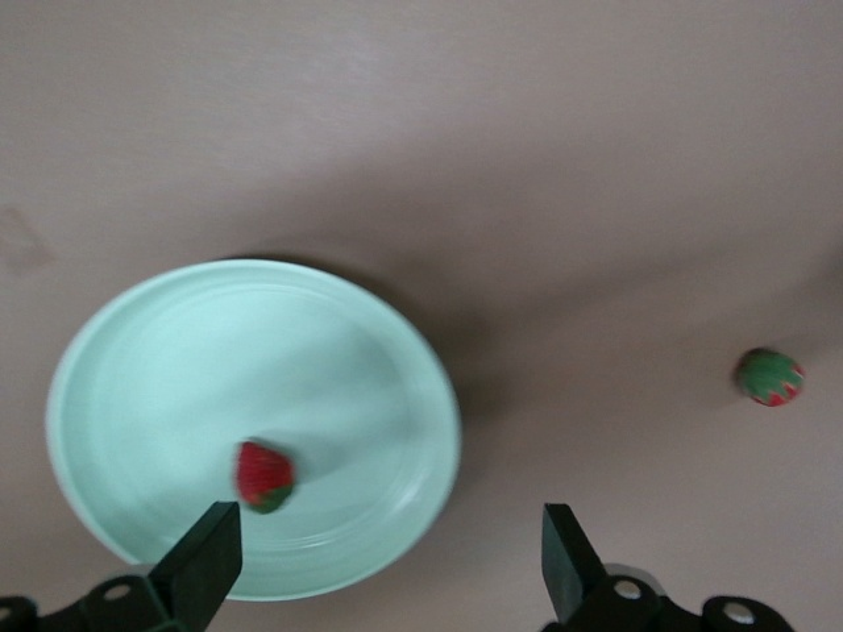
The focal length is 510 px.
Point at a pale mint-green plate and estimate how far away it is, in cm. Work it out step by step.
Position in the image: (217, 354)
Endpoints: (61, 360), (449, 494)
Size in the image = √((449 - 61)² + (494 - 360)²) = 410 px
Real size ≈ 19.7 cm
Depth = focal length × real size / size in the image = 510 × 19.7 / 410 = 24.5 cm
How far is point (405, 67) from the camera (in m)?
0.23
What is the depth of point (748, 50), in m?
0.25
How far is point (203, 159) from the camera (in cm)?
23.6
